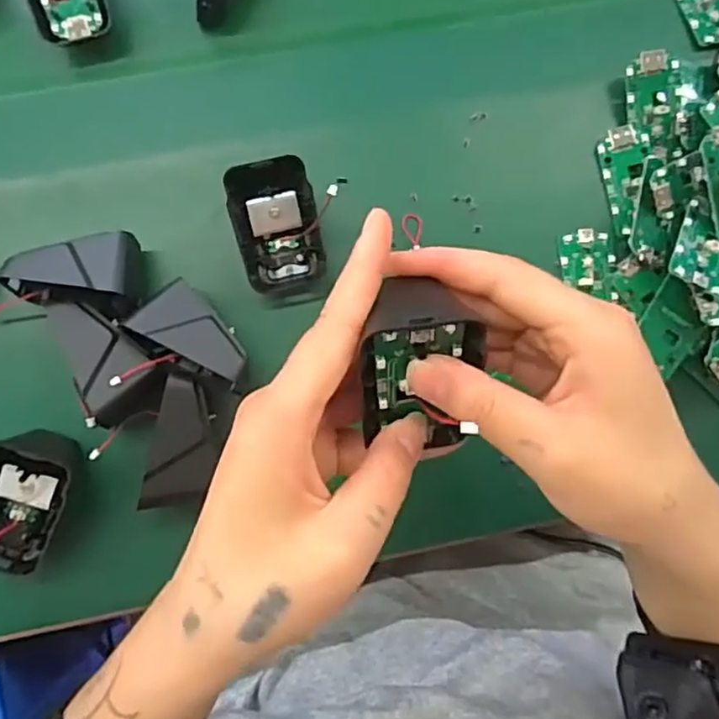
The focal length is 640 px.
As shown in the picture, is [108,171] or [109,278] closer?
[109,278]

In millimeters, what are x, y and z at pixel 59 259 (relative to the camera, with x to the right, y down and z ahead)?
(-155, -53, 329)

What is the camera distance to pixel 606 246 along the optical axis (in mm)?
366

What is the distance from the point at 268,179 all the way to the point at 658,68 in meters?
0.234

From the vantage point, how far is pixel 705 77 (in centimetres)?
36.1

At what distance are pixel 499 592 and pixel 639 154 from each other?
0.944 ft

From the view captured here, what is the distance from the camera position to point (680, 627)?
0.277 meters

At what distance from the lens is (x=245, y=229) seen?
0.346 m

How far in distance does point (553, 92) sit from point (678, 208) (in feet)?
0.352

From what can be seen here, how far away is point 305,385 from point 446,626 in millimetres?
244

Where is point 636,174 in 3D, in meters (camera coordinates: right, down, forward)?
(0.163, -0.109, 0.361)

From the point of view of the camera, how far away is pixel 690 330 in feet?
1.152

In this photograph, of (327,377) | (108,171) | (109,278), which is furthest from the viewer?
(108,171)

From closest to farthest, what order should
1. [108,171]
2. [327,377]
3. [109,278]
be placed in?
[327,377] → [109,278] → [108,171]

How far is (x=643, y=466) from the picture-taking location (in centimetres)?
21.8

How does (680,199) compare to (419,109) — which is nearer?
(680,199)

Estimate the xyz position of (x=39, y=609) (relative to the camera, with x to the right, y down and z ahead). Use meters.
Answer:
(-0.170, 0.131, 0.366)

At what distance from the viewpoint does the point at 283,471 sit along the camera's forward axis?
0.695 feet

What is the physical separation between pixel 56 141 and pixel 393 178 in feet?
0.693

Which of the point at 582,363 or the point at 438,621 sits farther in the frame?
the point at 438,621

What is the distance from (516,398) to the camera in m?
0.222

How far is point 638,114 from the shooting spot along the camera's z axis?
35.8 cm

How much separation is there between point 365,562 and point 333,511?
0.019 metres
